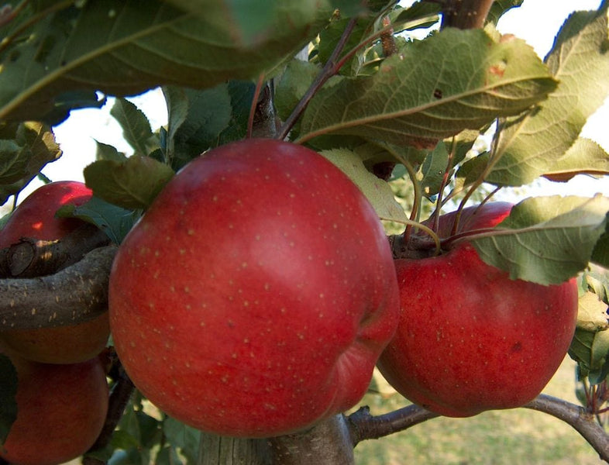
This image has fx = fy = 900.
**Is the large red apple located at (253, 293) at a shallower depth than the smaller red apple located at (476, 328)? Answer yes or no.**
Yes.

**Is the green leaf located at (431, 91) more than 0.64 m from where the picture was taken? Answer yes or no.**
No.

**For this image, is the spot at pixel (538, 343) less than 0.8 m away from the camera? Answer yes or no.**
Yes.

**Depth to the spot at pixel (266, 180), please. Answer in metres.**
0.260 m.

